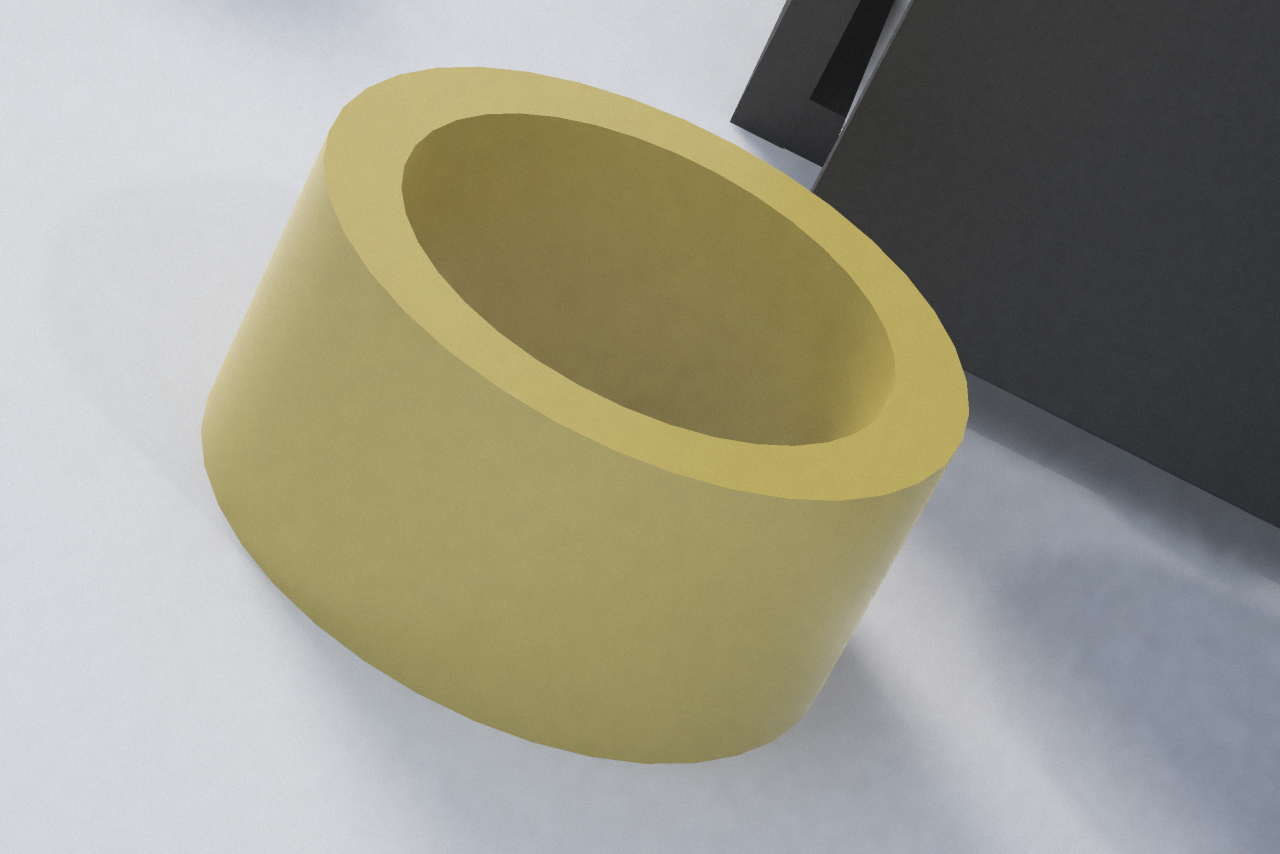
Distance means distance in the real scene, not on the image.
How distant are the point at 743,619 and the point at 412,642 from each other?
0.148 feet

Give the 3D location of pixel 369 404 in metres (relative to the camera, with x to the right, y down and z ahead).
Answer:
(-0.036, -0.003, 0.590)

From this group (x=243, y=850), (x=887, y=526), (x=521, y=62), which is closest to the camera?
(x=243, y=850)

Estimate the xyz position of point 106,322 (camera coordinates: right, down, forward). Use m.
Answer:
(-0.078, -0.015, 0.642)

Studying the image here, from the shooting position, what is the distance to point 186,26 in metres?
0.724

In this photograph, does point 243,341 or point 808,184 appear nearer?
point 243,341

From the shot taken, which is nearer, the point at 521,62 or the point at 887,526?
the point at 887,526

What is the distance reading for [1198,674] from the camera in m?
0.692

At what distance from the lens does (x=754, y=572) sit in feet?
1.943

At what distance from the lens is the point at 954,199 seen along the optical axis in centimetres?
70.1

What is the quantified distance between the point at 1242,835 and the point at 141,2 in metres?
0.226

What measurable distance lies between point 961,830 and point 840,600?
0.042 m

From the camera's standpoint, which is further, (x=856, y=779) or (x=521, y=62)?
(x=521, y=62)

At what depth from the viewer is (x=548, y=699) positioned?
1.963 feet

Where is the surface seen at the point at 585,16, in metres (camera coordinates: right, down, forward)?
(-0.010, -0.074, 0.789)

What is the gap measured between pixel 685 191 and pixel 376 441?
8.6 centimetres

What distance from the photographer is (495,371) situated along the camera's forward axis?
1.904 feet

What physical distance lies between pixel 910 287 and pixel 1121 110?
2.37 inches

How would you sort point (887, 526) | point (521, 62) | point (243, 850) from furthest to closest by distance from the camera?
point (521, 62), point (887, 526), point (243, 850)

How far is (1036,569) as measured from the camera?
2.288ft

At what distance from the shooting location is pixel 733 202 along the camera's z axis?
25.72 inches

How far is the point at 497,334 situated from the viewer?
0.588 meters

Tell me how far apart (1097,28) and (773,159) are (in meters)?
0.104
